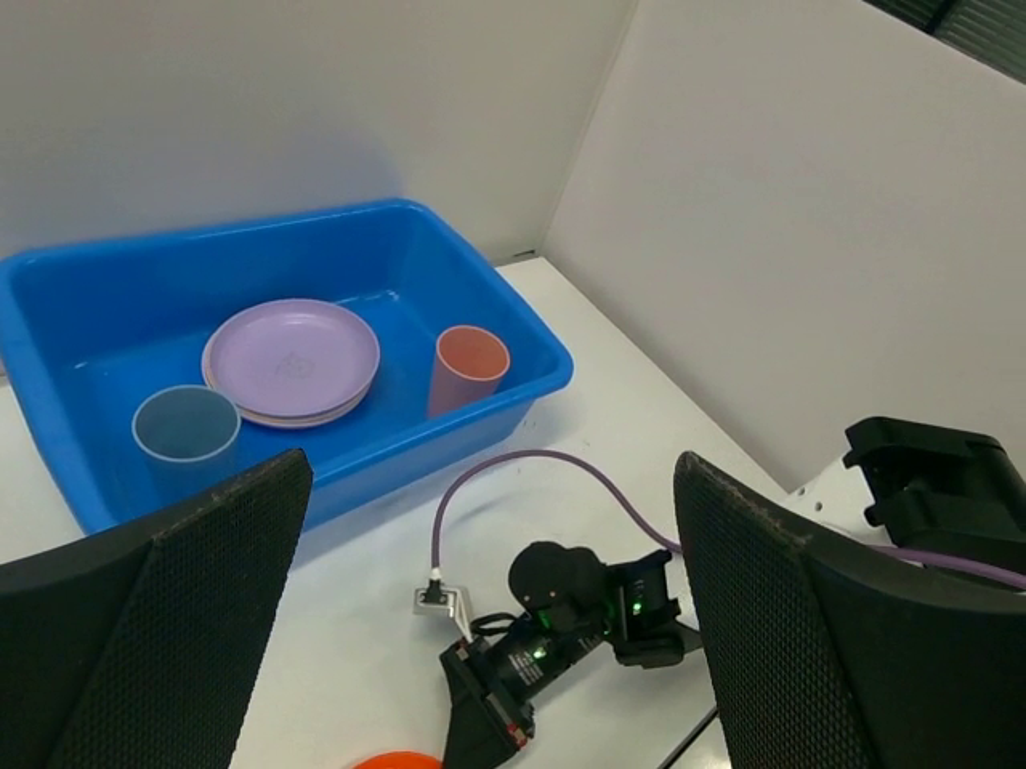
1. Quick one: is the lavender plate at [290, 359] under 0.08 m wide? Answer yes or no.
no
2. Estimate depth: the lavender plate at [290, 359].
78.6 cm
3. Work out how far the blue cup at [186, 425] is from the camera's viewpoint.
59.3 cm
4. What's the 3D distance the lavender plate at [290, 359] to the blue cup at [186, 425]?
20.8 cm
